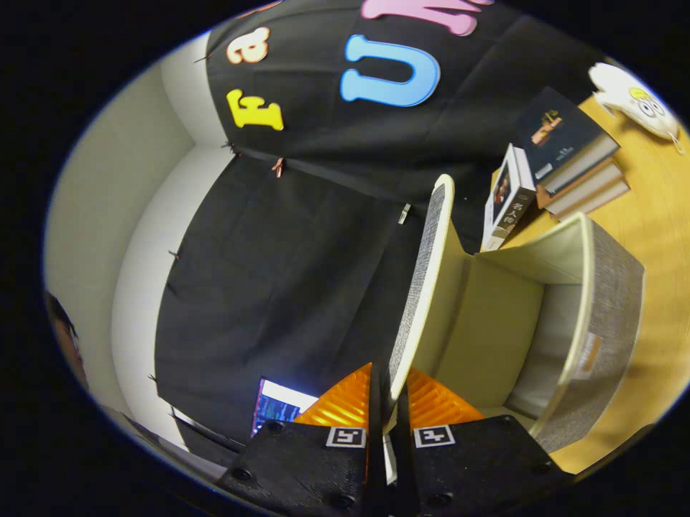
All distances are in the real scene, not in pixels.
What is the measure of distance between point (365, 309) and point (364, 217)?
1.684ft

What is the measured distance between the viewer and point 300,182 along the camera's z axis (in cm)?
126.6

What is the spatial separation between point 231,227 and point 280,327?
0.70 metres

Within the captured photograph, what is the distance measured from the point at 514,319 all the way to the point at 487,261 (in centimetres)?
11.4

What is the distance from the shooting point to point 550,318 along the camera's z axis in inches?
9.55

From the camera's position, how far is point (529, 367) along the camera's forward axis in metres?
0.24

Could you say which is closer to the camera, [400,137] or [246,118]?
[400,137]

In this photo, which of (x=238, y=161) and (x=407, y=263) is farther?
(x=238, y=161)

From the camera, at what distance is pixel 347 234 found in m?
1.15

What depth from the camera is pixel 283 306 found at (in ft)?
3.65

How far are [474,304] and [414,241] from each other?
85.3 centimetres

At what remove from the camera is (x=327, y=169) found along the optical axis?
1161 millimetres

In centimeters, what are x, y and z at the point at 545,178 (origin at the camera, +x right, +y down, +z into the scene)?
(28.5, -14.5, 23.5)

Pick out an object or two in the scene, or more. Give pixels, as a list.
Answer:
- white plush toy [632, 101]
- wooden table [671, 229]
- storage box [591, 309]

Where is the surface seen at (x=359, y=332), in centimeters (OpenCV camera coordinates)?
(5.5, 38.8, 103.7)

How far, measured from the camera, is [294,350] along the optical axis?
1047mm

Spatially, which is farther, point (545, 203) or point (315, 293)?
point (315, 293)

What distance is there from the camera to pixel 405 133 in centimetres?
72.9
